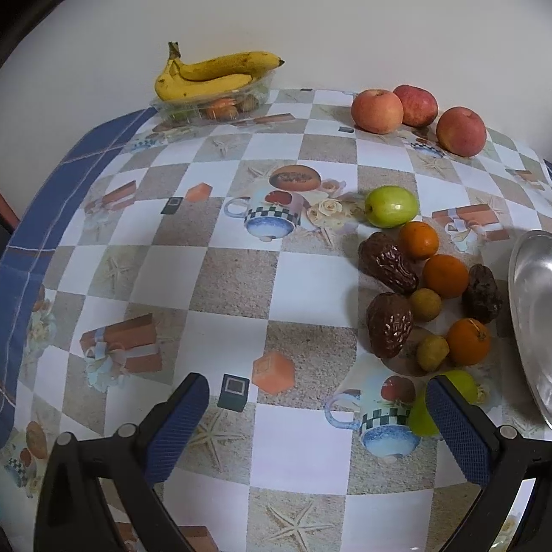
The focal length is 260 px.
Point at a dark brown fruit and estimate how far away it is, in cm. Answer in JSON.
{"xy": [382, 259], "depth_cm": 18.9}
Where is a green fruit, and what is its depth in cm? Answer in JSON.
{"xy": [389, 206], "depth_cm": 20.4}
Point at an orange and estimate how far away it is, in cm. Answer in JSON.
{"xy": [467, 338], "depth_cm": 16.3}
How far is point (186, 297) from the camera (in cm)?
19.7
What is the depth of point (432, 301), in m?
0.181
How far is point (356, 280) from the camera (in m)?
0.209
